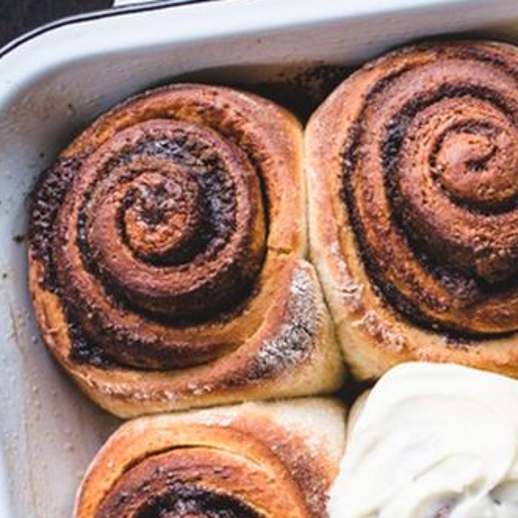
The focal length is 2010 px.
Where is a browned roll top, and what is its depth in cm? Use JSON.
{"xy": [180, 254], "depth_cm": 58.6}
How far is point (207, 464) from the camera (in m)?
0.591
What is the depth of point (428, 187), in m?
0.585
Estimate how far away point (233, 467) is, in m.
0.591
